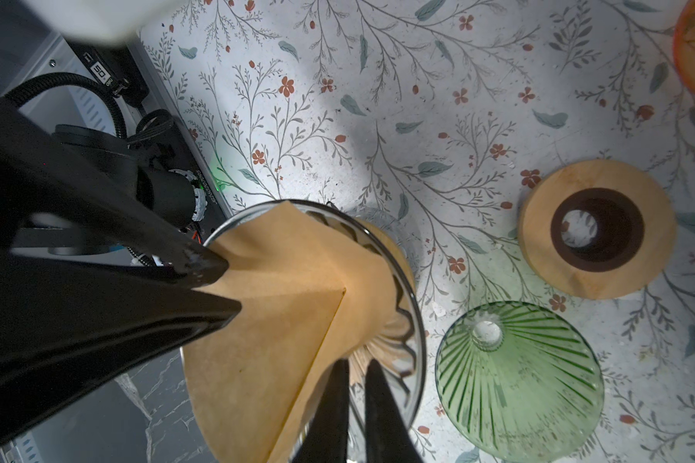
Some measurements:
1. Tell me the end-effector-frame translation to the green funnel at (517, 381).
14.0 cm to the right, then 12.6 cm down, then 8.1 cm forward
